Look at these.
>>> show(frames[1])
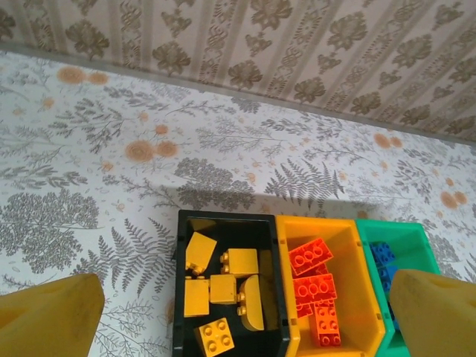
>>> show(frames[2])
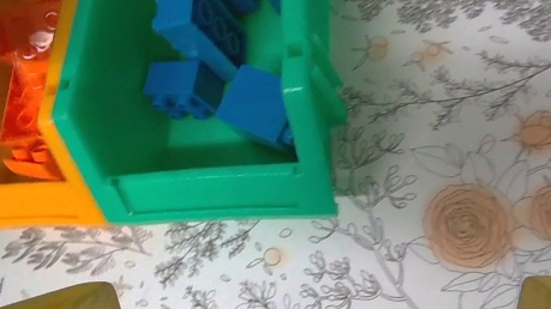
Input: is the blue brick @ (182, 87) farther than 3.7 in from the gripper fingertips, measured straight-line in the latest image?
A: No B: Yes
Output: B
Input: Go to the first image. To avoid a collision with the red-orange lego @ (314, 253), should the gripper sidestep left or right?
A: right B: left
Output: B
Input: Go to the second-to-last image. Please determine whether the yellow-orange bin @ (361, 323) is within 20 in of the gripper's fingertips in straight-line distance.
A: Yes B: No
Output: A
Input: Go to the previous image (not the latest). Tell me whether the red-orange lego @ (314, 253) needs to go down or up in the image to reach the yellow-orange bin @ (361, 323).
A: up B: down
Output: B
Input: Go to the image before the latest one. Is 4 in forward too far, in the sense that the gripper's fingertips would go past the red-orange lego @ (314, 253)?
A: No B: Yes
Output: A
